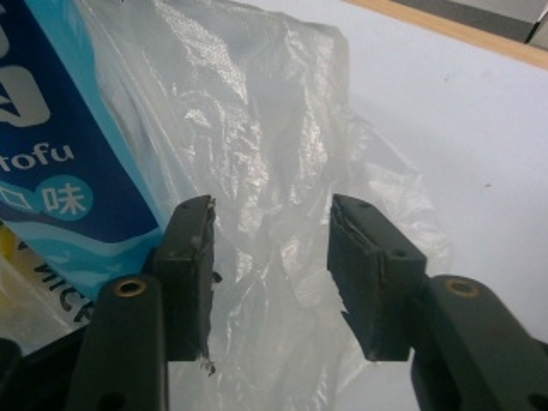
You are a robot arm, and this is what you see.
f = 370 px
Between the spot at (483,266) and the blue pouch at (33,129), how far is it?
20.8 centimeters
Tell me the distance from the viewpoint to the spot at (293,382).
16.2 centimeters
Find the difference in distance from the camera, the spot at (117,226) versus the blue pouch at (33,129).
3.0 centimeters
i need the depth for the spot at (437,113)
26.9 centimeters
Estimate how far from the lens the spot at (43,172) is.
9.3 centimeters
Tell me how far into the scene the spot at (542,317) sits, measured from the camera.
18.6 centimeters
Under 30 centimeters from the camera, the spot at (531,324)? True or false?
true
